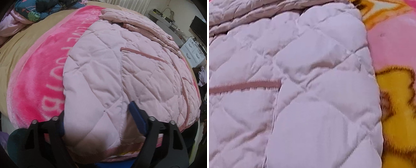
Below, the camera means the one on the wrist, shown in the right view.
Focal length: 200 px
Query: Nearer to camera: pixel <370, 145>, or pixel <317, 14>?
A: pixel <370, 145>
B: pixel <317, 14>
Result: A: pixel <370, 145>
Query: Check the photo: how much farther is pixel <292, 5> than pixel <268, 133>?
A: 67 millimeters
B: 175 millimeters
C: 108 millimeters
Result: B: 175 millimeters
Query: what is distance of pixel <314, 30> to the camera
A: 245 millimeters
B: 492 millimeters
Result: A: 245 millimeters
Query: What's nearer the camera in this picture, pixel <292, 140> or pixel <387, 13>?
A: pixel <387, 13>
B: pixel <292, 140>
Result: B: pixel <292, 140>
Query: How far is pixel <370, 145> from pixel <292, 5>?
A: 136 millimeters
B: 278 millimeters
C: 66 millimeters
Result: B: 278 millimeters
